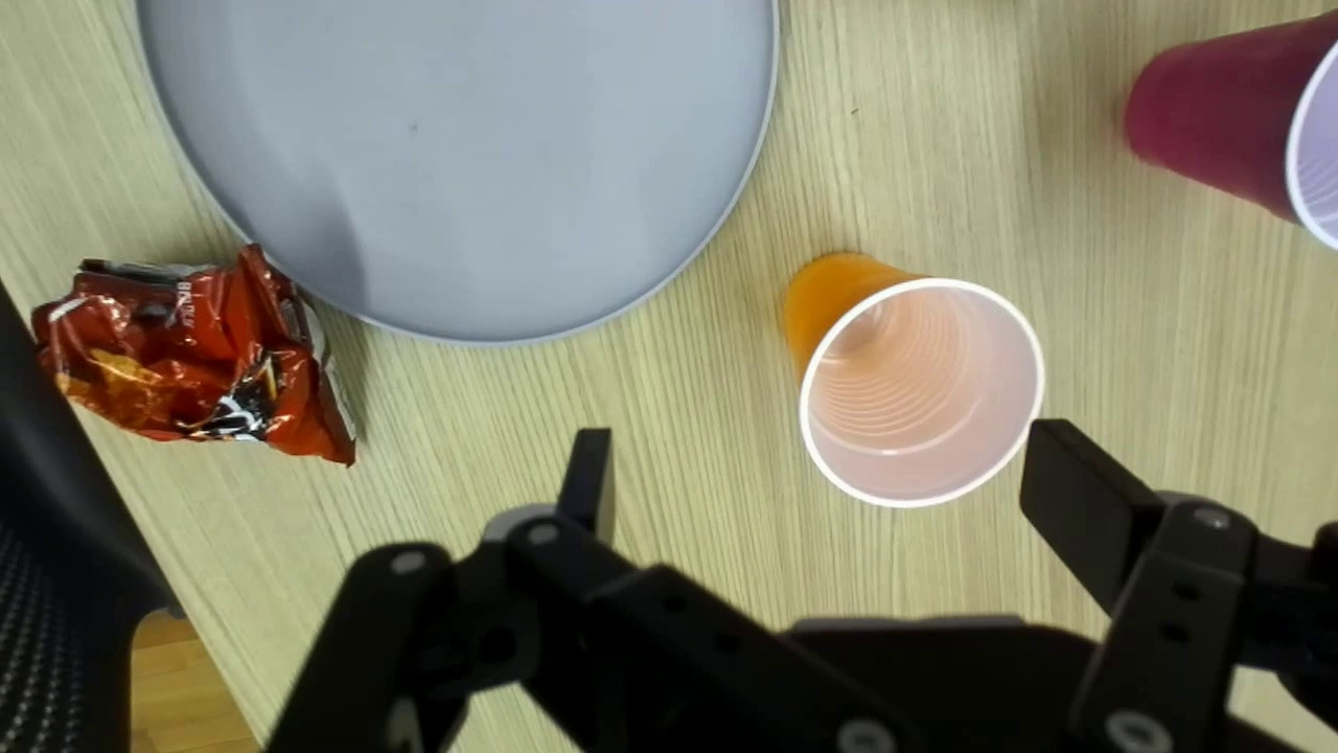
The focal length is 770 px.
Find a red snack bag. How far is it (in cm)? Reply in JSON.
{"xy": [183, 348], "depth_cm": 32.2}
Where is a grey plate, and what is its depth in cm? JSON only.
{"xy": [476, 158], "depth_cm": 35.1}
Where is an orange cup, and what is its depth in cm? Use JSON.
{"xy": [913, 343], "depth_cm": 37.8}
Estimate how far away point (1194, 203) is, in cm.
38.4
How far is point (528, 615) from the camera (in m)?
0.114
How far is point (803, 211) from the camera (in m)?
0.376
